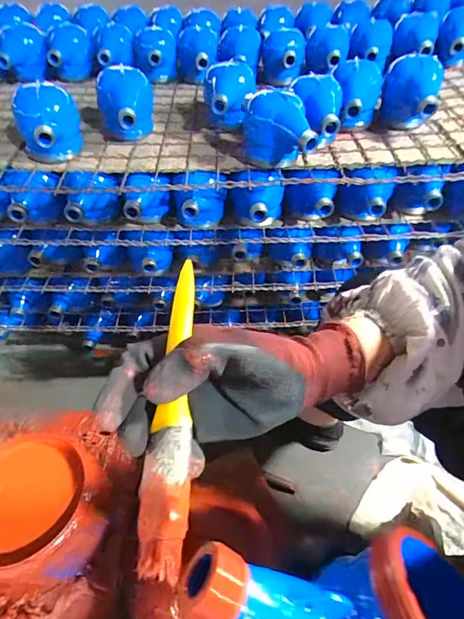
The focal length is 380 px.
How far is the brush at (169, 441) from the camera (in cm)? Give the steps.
Edge pixels: (187, 258), (167, 584)
True size across the line of sight ≈ 18.2 cm
Size in pixels = √((187 - 167)² + (584 - 258)²) = 327 px
Depth = focal length × true size / size in pixels = 380 × 18.2 / 327 = 21.1 cm
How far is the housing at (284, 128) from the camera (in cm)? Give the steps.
Edge pixels: (278, 89), (278, 168)
True size across the line of sight ≈ 10.8 cm
Size in pixels = 168 - 89 = 79 px
Depth = focal length × true size / size in pixels = 380 × 10.8 / 79 = 51.9 cm
